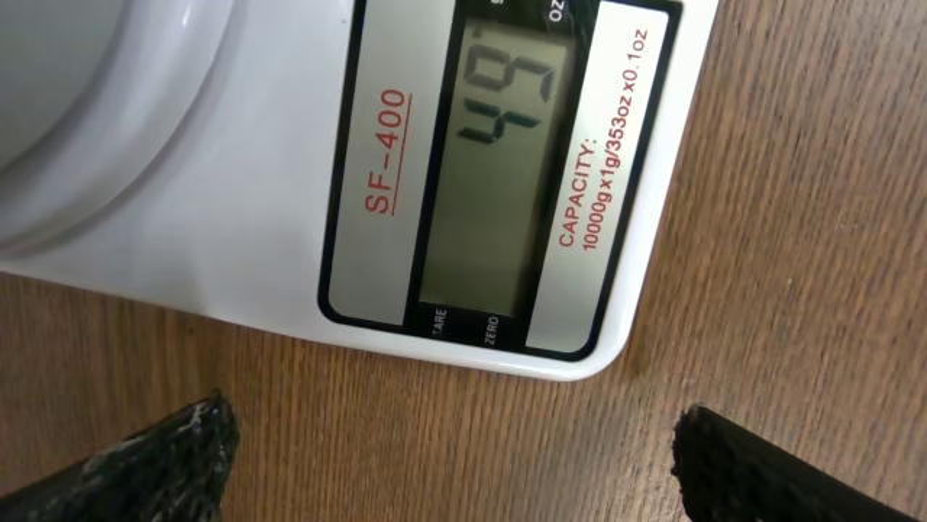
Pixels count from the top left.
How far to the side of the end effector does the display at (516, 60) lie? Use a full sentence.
The lateral shift required before the jaws line up with the display at (516, 60) is 0.4 inches right.
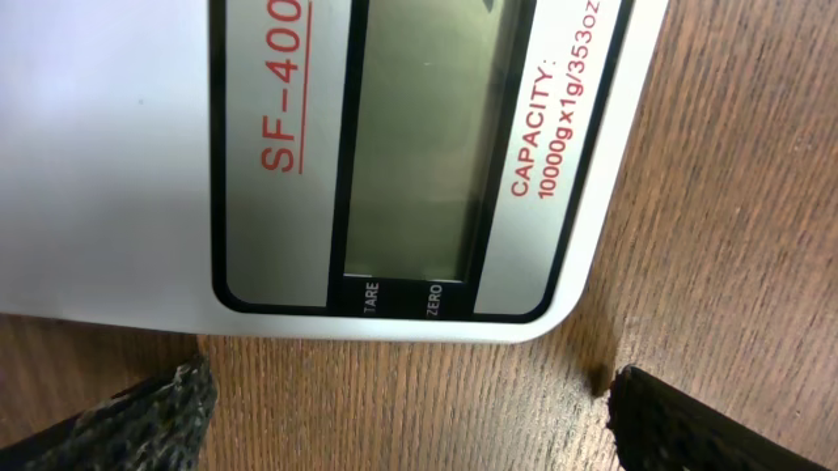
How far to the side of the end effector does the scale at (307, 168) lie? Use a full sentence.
The lateral shift required before the jaws line up with the scale at (307, 168) is 0.6 inches left.
